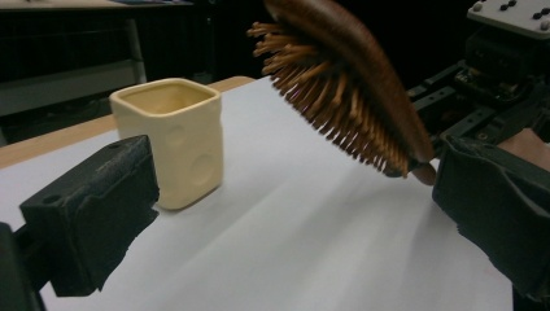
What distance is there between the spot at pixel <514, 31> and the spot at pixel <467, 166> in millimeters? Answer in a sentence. The actual distance between the spot at pixel <514, 31> and the spot at pixel <467, 166> is close to 182 millimeters.
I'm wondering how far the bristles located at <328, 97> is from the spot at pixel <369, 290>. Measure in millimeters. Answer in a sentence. The distance separating the spot at pixel <369, 290> and the bristles located at <328, 97> is roughly 169 millimeters.
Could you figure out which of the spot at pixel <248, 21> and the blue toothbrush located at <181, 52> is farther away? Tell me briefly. I can't see the blue toothbrush here.
